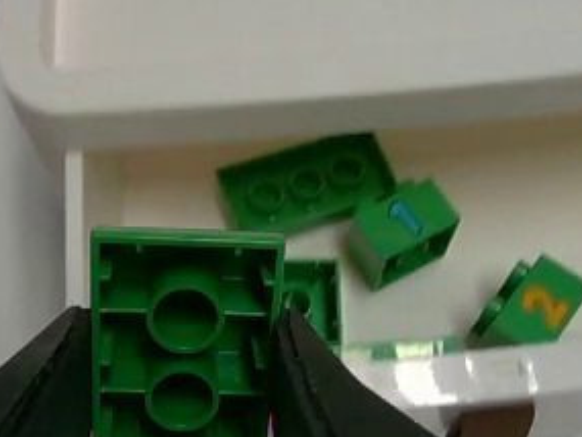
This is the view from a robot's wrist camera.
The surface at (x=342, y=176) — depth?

12.0 inches.

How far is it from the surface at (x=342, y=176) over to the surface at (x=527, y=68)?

3.4 inches.

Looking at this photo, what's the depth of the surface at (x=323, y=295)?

10.9 inches.

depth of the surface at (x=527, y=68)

9.3 inches.

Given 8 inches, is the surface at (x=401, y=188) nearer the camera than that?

Nope.

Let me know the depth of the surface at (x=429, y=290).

11.6 inches.

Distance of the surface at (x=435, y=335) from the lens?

11.4 inches.

